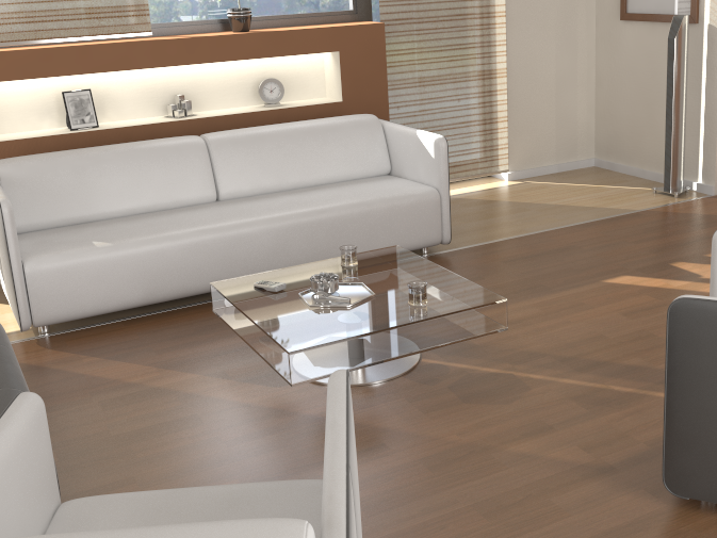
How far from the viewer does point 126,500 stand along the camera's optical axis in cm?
227

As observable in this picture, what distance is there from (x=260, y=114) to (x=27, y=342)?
2099 millimetres

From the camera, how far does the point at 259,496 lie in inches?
88.1

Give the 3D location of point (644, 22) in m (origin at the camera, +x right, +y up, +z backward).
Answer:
(1.97, 1.70, -6.36)

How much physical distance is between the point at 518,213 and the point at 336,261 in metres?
2.08

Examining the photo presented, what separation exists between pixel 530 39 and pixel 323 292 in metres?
3.61

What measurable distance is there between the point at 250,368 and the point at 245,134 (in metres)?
1.76

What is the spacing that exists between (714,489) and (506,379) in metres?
1.11

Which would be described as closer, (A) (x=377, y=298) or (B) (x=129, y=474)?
(B) (x=129, y=474)

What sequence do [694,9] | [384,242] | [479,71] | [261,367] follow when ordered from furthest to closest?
[479,71] > [694,9] > [384,242] > [261,367]

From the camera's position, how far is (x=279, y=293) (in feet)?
12.6

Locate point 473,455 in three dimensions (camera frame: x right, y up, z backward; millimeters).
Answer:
(378, -611, -3106)

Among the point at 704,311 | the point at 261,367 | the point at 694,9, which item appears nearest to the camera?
the point at 704,311

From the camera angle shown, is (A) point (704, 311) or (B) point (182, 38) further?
(B) point (182, 38)

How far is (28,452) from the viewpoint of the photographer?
212cm

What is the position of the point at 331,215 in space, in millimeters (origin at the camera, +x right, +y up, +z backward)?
(-134, 272, -4822)

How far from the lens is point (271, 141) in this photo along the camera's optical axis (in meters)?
5.26

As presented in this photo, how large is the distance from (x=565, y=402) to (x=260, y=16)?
3.55m

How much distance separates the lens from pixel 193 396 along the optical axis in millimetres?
3688

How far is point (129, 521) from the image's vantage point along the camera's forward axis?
2.19m

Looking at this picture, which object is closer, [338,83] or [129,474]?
[129,474]

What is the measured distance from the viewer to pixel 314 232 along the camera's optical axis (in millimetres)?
4803

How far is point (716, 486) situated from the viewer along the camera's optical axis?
8.60 feet
